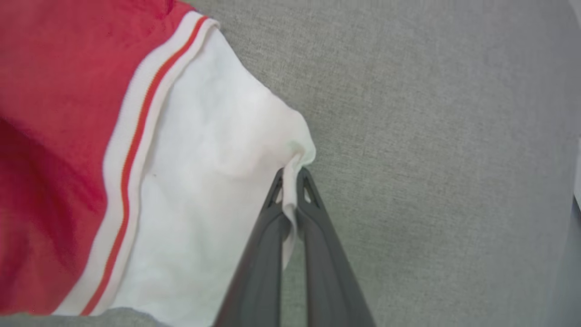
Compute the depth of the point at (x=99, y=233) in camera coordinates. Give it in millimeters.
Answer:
103 millimeters
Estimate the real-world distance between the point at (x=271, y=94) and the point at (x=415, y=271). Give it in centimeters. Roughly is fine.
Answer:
15 centimeters
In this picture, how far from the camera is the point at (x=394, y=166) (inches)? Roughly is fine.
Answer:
6 inches
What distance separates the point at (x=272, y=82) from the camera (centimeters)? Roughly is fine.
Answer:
13 centimeters
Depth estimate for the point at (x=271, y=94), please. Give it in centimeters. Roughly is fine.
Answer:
12 centimeters
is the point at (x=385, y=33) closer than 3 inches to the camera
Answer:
no
